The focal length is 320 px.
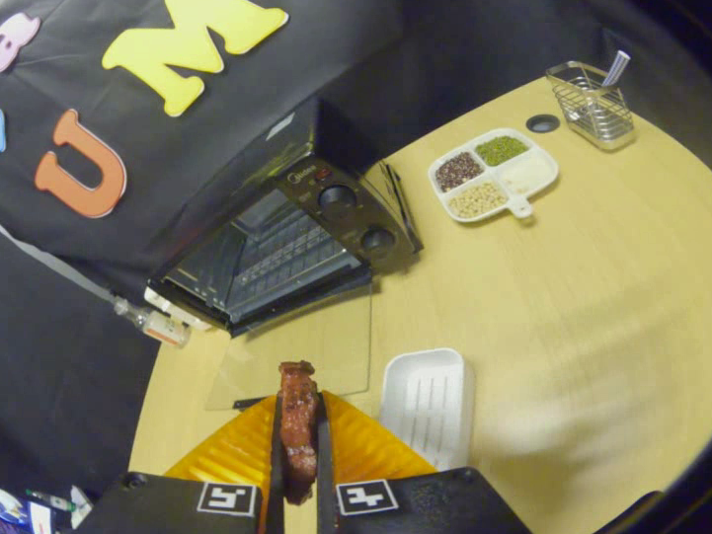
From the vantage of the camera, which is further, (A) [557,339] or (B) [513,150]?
(B) [513,150]

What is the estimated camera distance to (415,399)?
10.54 inches

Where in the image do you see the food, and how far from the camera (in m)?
[298, 424], 0.099 m

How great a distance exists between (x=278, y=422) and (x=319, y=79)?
63.8 centimetres

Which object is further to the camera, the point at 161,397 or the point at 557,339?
the point at 161,397

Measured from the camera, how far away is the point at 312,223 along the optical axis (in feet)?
1.638

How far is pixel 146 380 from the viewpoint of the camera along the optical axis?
71.4 centimetres

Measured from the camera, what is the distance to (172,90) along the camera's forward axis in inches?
19.32

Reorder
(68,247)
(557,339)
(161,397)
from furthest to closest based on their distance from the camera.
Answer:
(68,247)
(161,397)
(557,339)

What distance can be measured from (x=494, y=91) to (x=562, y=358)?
615mm

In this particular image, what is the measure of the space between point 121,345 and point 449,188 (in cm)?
98.9

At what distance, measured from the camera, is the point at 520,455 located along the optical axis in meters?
0.176

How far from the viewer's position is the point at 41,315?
569mm

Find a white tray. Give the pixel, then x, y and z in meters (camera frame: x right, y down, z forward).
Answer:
(430, 403), at (0.071, 0.138, 0.256)

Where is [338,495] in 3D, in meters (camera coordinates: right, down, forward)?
(-0.001, 0.066, 0.060)

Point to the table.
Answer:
(598, 308)

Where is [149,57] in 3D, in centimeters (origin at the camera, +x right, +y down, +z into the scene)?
(-40.8, -53.0, 41.8)

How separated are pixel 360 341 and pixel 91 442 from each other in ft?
2.812

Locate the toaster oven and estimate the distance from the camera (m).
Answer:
[293, 244], 0.495 m

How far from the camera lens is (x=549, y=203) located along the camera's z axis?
0.316 meters

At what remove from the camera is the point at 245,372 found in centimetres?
45.0
